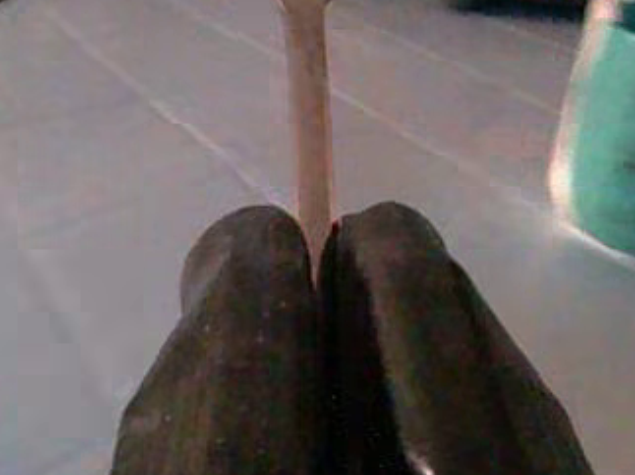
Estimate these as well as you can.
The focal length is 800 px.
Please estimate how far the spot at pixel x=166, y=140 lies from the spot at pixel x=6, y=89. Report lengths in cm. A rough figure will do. 11 cm
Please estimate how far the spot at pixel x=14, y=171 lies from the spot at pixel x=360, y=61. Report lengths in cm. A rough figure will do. 25 cm
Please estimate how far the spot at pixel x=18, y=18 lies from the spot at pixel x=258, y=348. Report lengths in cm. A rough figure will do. 55 cm
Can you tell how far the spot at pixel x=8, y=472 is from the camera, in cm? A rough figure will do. 20 cm
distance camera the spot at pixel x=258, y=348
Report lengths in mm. 66 mm
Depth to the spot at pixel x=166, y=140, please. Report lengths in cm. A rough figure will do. 39 cm
